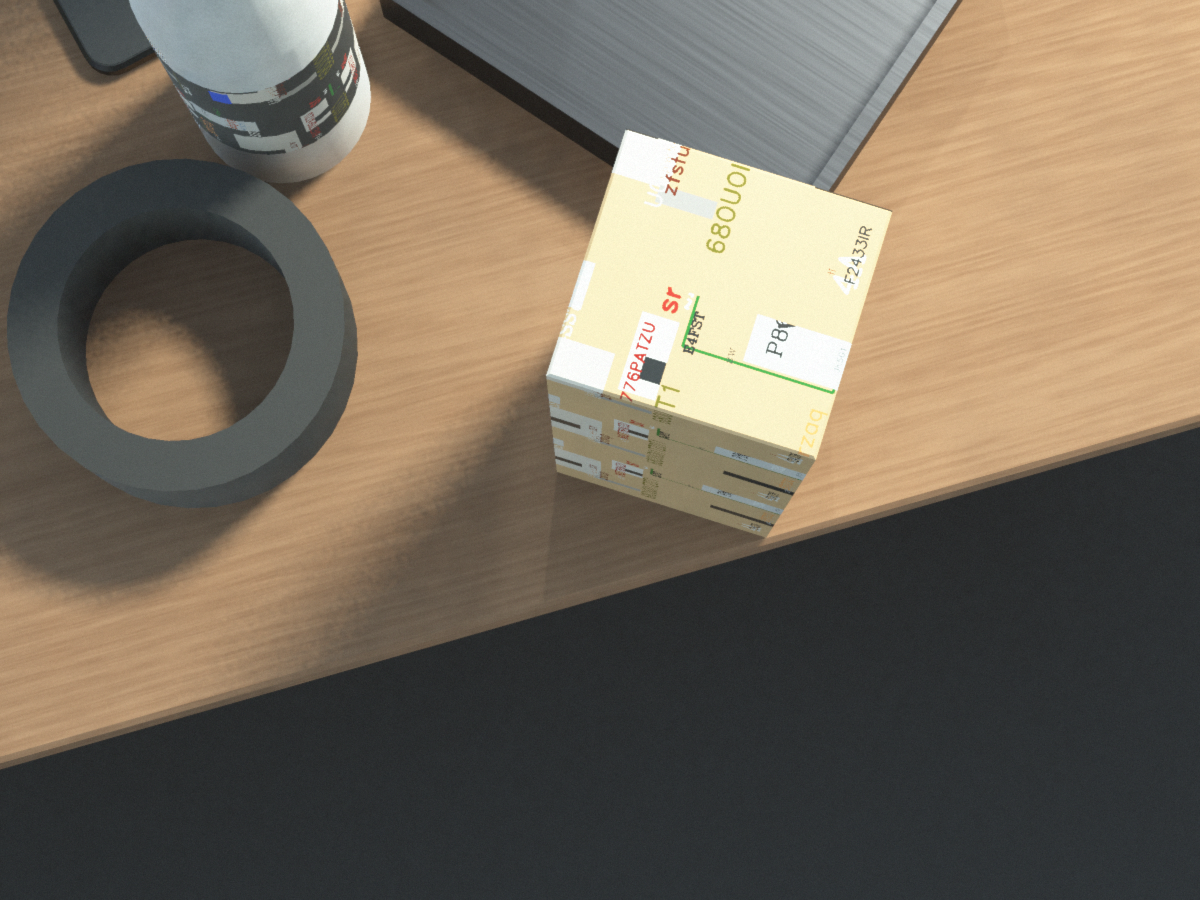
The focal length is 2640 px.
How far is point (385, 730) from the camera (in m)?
1.702
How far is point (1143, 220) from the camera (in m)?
0.900
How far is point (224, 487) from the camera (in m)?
0.847
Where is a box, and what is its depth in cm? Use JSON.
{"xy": [708, 332], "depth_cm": 69.0}
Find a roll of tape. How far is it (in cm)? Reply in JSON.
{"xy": [122, 236], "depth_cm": 86.5}
